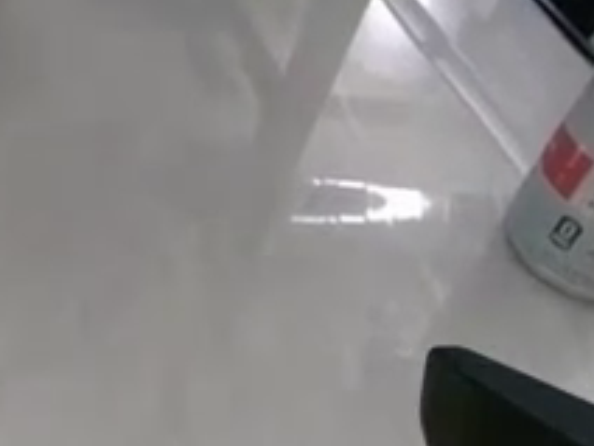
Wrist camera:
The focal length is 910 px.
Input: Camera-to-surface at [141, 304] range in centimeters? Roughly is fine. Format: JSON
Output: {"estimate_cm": 27}
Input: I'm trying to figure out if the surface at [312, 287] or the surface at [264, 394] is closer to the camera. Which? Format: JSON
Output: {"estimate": "surface at [264, 394]"}
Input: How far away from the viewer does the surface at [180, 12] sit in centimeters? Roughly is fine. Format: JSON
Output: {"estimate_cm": 42}
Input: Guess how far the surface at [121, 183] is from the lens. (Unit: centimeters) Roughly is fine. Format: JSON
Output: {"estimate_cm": 31}
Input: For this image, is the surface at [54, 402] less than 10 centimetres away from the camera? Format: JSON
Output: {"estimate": false}
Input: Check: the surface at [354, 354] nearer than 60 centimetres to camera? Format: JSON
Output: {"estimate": true}
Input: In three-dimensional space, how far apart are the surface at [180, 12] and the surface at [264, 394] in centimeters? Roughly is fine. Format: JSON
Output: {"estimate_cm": 22}
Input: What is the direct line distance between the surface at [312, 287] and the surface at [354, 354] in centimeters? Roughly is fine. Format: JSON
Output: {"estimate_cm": 3}
